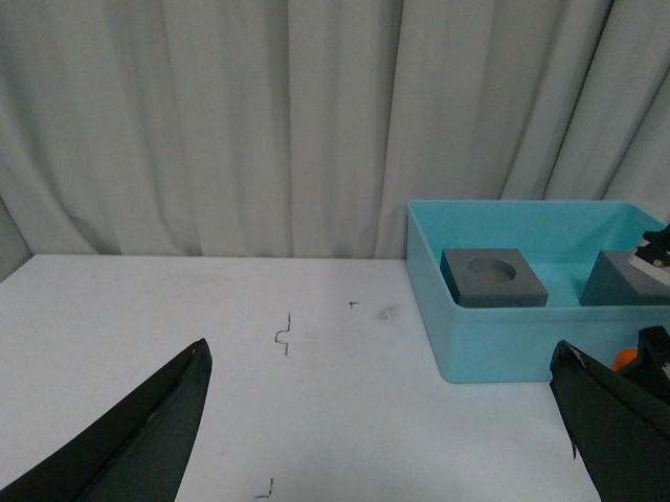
Report the distance the box @ (492, 345) lies ahead of the fingertips along the gripper's heading. Use centimetres.
about 21.8 centimeters
I need to line up with the box @ (492, 345). How far sideways, in centimetres?
right: 13.9 centimeters
In the wrist image, what vertical offset does the box @ (492, 345) have from the end effector's pointing axis, in centimetres?
down: 19.7 centimeters
